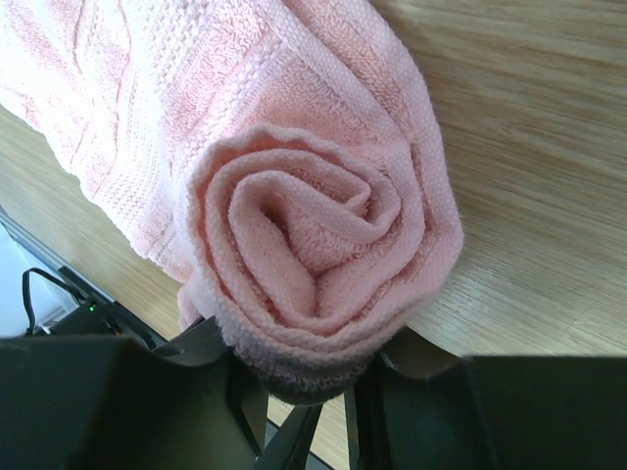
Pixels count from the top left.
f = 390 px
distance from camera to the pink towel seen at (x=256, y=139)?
~103 mm

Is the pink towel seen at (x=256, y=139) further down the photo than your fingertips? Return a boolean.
false

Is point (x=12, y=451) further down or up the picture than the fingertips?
down

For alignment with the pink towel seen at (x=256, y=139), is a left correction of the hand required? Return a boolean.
true

